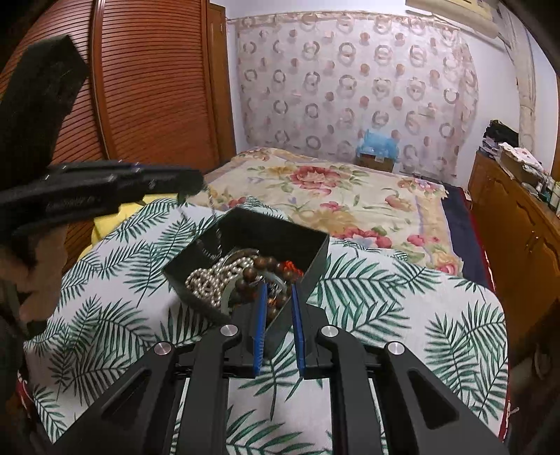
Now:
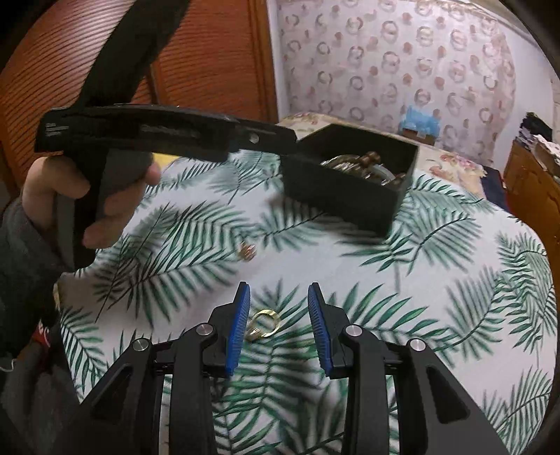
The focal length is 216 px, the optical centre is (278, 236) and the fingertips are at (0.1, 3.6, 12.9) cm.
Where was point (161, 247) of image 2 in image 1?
[91, 345]
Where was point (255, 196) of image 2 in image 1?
[158, 299]
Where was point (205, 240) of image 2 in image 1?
[119, 346]
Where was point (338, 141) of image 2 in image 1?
[238, 232]
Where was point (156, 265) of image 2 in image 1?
[88, 362]
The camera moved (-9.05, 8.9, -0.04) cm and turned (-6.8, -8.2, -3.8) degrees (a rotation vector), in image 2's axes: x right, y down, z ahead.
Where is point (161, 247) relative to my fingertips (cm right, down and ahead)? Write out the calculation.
Match in image 1: (91, 345)
Lens distortion: too large to triangulate
Estimated depth ≈ 21.4 cm
Right of the camera ≈ -13.0 cm
Down from the camera ≈ 1.3 cm
Offset = (right, down, depth) - fingertips = (-13.0, 1.3, 21.4) - (0.1, 3.6, 12.9) = (-13.1, -2.3, 8.5) cm
Between the fingers? no
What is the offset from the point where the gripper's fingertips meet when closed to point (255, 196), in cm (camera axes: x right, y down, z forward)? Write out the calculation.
Match in image 1: (158, 299)
Lens distortion: too large to triangulate
Estimated depth ≈ 25.7 cm
Right of the camera ≈ -2.9 cm
Down from the camera ≈ -4.8 cm
Offset = (right, down, depth) - fingertips = (-2.9, -4.8, 25.7) - (0.1, 3.6, 12.9) = (-3.0, -8.4, 12.8) cm
Between the fingers? no
